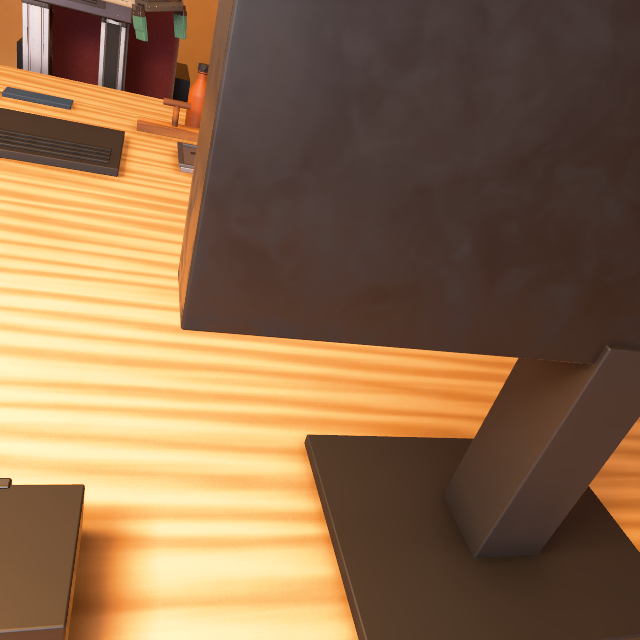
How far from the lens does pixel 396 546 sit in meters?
0.553

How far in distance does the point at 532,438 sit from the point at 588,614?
198 millimetres

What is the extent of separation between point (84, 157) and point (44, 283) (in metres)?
0.473

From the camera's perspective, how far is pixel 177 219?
1.081 metres

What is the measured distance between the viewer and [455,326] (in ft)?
1.272

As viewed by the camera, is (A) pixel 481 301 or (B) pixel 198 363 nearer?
(A) pixel 481 301

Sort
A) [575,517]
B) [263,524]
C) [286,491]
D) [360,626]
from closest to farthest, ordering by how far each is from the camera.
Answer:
[360,626], [263,524], [286,491], [575,517]

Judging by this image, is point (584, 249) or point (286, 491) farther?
point (286, 491)

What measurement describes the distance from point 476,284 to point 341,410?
0.393 m

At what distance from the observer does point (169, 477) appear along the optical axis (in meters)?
0.569

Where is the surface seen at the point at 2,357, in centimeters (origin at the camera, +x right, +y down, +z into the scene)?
(-36.7, 4.3, 64.9)

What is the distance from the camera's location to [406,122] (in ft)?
0.976

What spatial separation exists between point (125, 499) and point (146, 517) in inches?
1.13

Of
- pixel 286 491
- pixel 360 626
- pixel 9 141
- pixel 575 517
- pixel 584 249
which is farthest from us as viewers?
pixel 9 141

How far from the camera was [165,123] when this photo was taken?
1.504m

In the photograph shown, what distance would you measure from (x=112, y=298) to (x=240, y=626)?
0.501m

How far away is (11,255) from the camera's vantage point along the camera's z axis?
2.721 ft

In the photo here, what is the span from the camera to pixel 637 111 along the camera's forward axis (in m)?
0.325

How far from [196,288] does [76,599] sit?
0.970 ft

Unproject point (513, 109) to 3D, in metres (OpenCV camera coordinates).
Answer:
(0.106, -0.115, 0.307)

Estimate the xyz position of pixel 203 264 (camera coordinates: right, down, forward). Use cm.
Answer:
(-6.6, -3.1, 31.7)

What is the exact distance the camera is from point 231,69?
26.4 cm

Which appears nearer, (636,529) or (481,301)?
(481,301)
